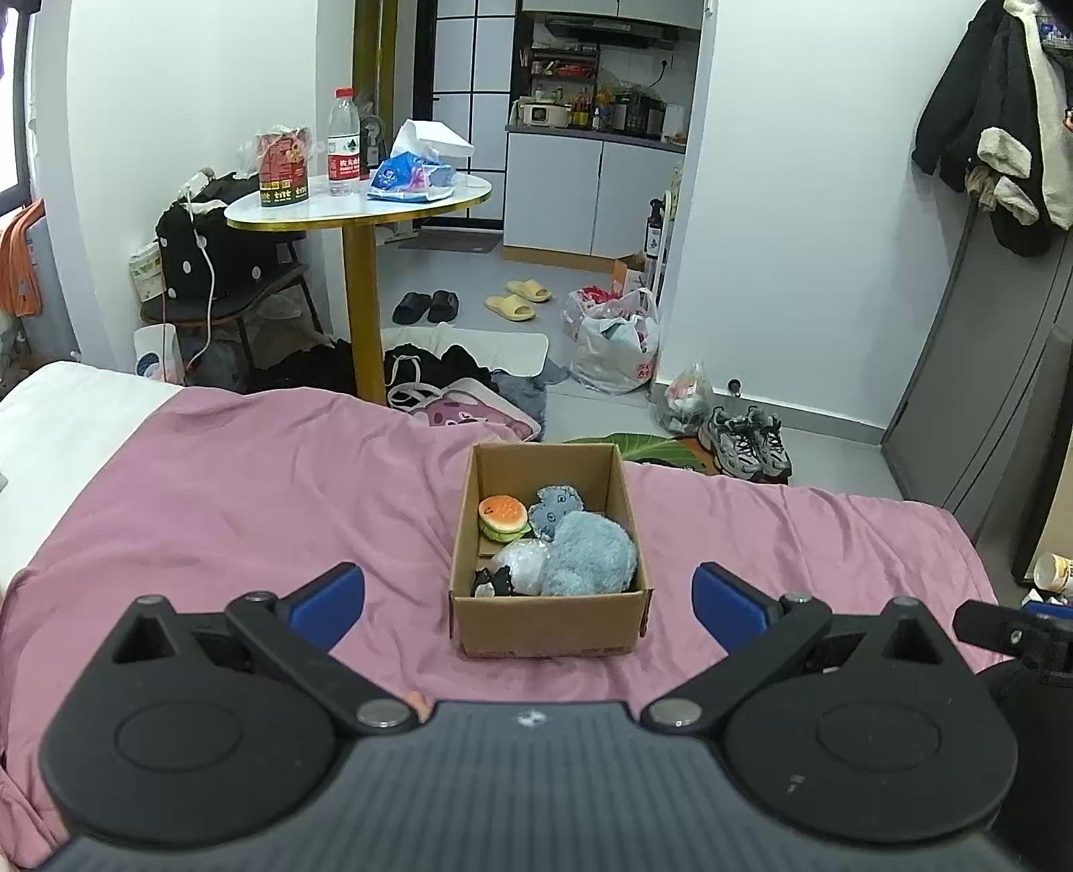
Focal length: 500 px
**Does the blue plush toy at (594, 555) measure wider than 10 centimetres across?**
No.

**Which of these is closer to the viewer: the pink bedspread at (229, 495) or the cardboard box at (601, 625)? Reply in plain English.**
I'd say the cardboard box.

